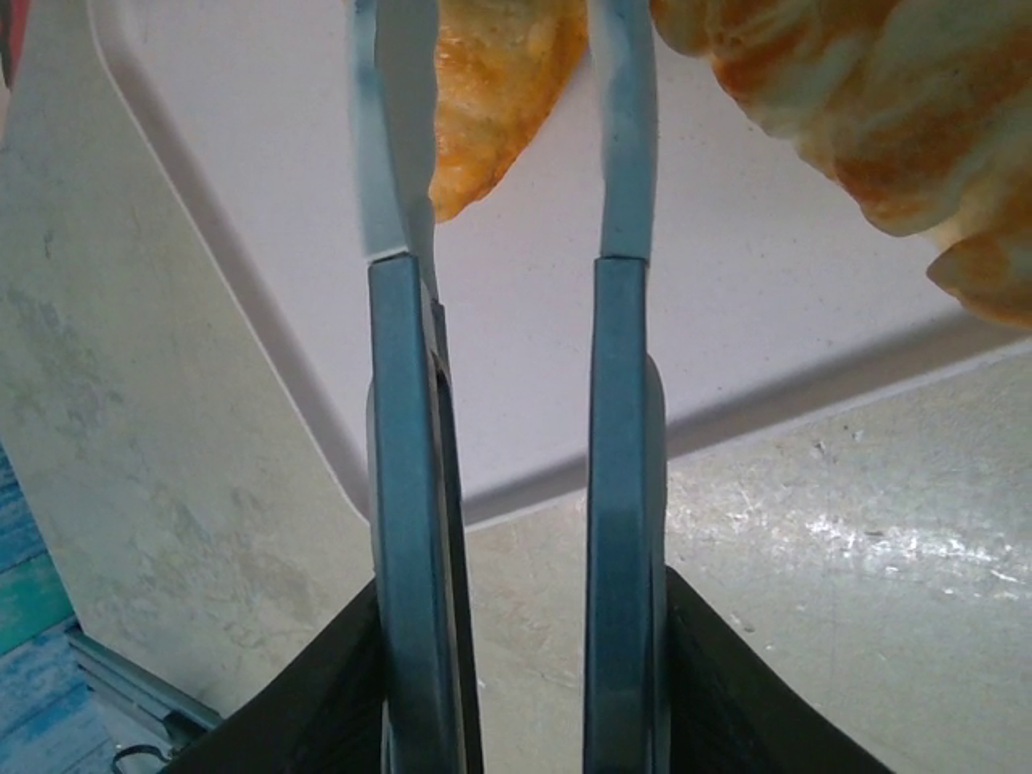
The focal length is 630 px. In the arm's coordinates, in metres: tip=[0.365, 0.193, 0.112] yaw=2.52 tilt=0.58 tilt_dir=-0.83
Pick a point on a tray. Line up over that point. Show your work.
Tray: pixel (794, 315)
Spot straight below the gripper: (526, 598)
Gap right in the image ≈ 0.015 m
Gap up in the image ≈ 0.023 m
Image right, in the arm's axes = (cos(yaw), sin(yaw)) = (cos(2.52), sin(2.52)) = (-0.813, 0.582)
Image up, in the arm's axes = (-sin(yaw), cos(yaw)) = (-0.582, -0.813)
Move = gap right × image right + gap up × image up = 0.015 × (-0.813, 0.582) + 0.023 × (-0.582, -0.813) = (-0.026, -0.010) m
Goal = tip + move = (0.365, 0.193) + (-0.026, -0.010) = (0.339, 0.183) m
Length of the move = √((-0.026)² + (-0.010)²) = 0.028 m
Lined up before the move (within 0.02 m)? 0.028 ≥ 0.02, so no
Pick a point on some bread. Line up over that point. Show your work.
Bread: pixel (900, 95)
Spot straight below the gripper: (526, 598)
Gap right in the image ≈ 0.033 m
Gap up in the image ≈ 0.070 m
Image right, in the arm's axes = (cos(yaw), sin(yaw)) = (cos(2.52), sin(2.52)) = (-0.813, 0.582)
Image up, in the arm's axes = (-sin(yaw), cos(yaw)) = (-0.582, -0.813)
Move = gap right × image right + gap up × image up = 0.033 × (-0.813, 0.582) + 0.070 × (-0.582, -0.813) = (-0.068, -0.038) m
Goal = tip + move = (0.365, 0.193) + (-0.068, -0.038) = (0.297, 0.155) m
Length of the move = √((-0.068)² + (-0.038)²) = 0.078 m
Lined up before the move (within 0.02 m)? 0.078 ≥ 0.02, so no
